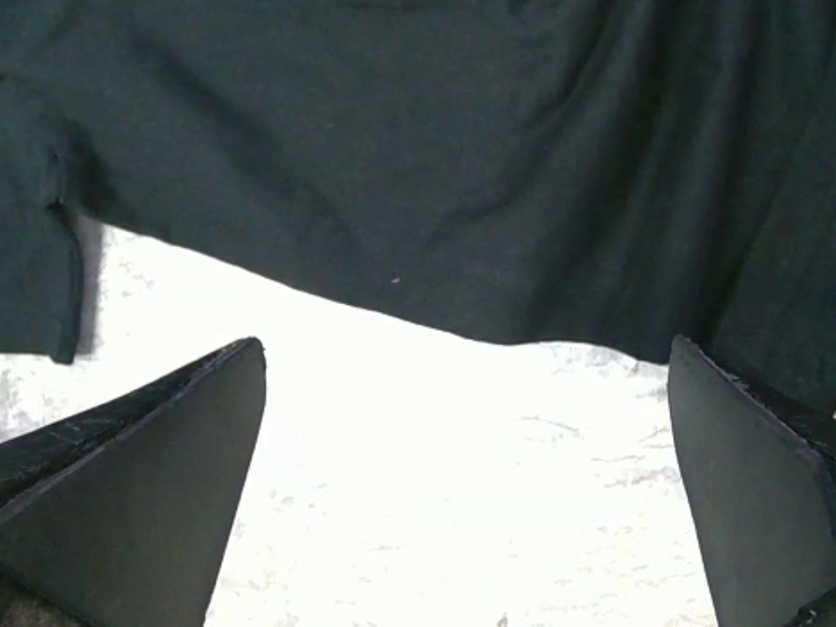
<question>Sideways distance, fingertips to the black cloth at 622,97, in centimetres? Round it. Answer in JSON. Positive means right.</question>
<answer>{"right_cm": 5}</answer>
<question>What distance along the pointing axis separates the jaws from the black cloth at 622,97, in centimetres? Round it. Answer in JSON.</question>
<answer>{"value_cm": 10}</answer>
